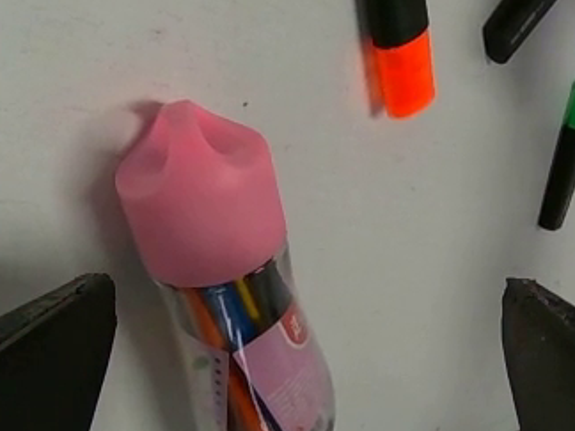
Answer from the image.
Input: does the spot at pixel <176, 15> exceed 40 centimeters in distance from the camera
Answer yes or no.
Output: No.
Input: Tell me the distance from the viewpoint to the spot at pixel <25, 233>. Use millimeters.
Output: The depth is 182 millimeters.
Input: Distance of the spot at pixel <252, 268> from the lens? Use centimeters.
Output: The depth is 18.8 centimeters.
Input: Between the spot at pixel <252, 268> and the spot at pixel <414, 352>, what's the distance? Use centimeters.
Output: About 22.3 centimeters, straight-line.
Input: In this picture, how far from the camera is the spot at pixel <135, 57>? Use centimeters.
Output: It's about 19.1 centimeters away.
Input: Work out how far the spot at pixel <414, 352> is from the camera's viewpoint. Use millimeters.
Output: Looks like 387 millimeters.
